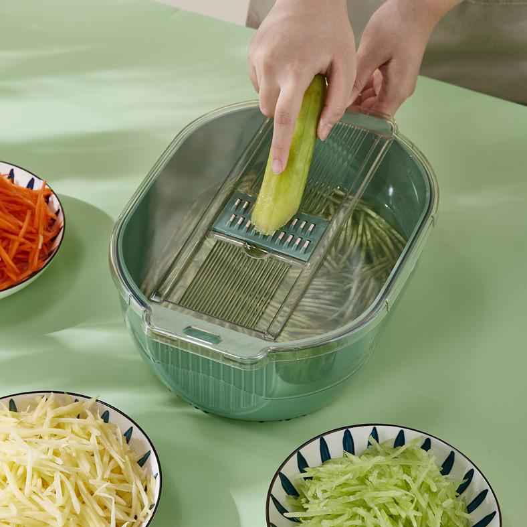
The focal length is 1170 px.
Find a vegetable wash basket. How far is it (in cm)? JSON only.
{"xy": [273, 282], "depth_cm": 85.6}
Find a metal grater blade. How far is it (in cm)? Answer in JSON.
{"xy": [275, 242], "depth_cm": 88.3}
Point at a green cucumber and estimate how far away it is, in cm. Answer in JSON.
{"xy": [296, 169], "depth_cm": 89.4}
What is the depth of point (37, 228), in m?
0.944
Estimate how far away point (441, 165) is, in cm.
107.0
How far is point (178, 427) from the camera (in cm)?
86.3
